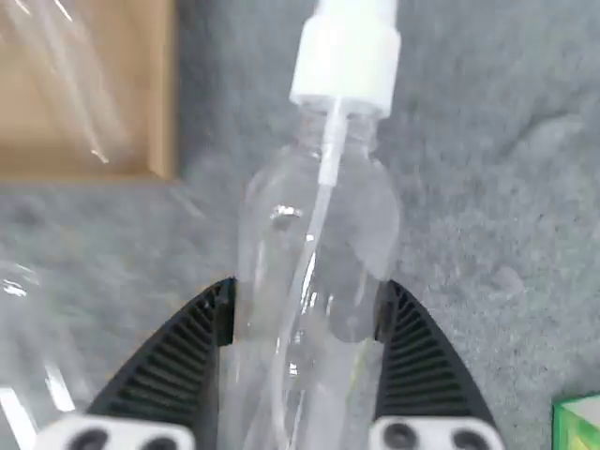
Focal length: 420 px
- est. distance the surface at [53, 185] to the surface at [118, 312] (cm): 7.7
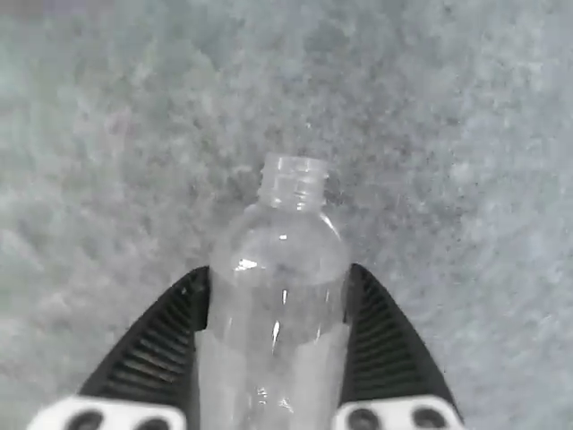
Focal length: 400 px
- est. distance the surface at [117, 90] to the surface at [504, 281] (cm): 16.4
